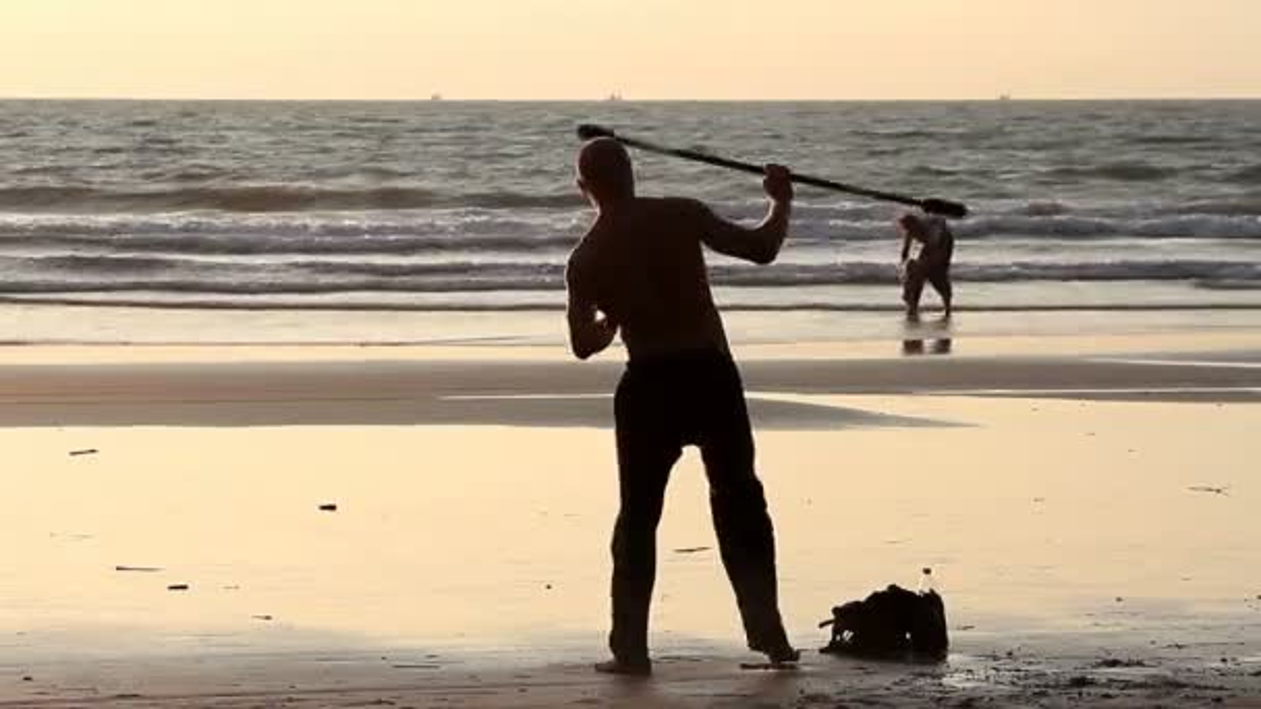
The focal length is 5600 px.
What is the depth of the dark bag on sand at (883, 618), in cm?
1560.2
